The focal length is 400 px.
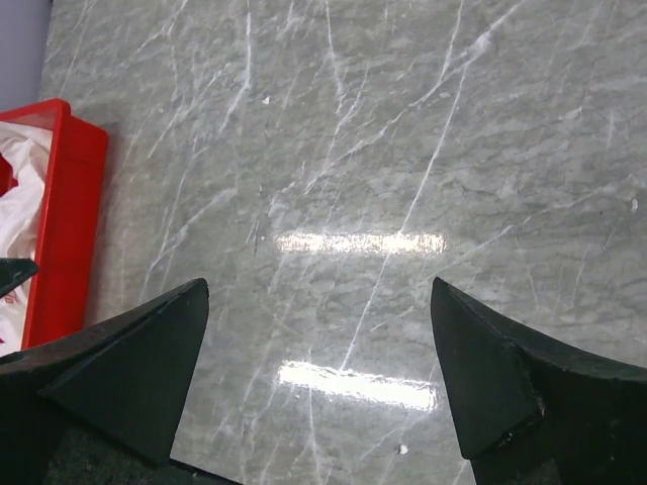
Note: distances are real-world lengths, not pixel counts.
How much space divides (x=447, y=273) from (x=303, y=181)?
0.174 m

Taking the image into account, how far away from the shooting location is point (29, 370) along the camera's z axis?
0.220 ft

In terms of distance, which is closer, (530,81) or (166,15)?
(530,81)

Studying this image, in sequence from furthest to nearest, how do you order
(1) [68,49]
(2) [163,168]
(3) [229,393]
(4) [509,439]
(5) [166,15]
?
(1) [68,49]
(5) [166,15]
(2) [163,168]
(3) [229,393]
(4) [509,439]

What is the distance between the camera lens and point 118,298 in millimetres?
525

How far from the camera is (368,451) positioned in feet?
1.145

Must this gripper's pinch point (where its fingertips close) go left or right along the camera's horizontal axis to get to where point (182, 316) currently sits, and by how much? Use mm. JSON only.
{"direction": "left", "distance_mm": 41}

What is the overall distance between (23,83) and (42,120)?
0.822 feet

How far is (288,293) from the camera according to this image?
0.406m

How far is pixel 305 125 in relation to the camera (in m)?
0.424

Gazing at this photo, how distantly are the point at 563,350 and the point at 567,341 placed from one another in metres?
0.250

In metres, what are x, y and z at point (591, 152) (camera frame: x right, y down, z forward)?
(0.200, -0.068, 0.302)

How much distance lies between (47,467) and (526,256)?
31.9cm

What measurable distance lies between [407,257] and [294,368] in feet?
0.515

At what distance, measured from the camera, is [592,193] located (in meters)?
0.298

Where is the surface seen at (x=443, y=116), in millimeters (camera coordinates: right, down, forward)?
(101, -112, 358)

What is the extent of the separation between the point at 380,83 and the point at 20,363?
37.9cm

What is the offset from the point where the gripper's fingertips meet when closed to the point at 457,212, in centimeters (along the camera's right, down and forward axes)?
(11.3, -4.2, 19.2)

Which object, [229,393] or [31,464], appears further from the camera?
[229,393]

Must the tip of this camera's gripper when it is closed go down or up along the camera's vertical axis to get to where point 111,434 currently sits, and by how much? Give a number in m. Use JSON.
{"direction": "down", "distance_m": 0.024}

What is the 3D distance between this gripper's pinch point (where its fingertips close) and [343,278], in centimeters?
23.3

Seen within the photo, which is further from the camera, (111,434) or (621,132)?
(621,132)

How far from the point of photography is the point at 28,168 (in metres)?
0.591

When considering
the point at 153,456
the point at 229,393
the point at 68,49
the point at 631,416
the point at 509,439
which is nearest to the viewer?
the point at 631,416

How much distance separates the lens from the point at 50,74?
685mm

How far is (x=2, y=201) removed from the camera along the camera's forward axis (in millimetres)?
602

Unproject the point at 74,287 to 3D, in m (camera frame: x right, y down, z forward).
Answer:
(-0.348, 0.063, 0.533)
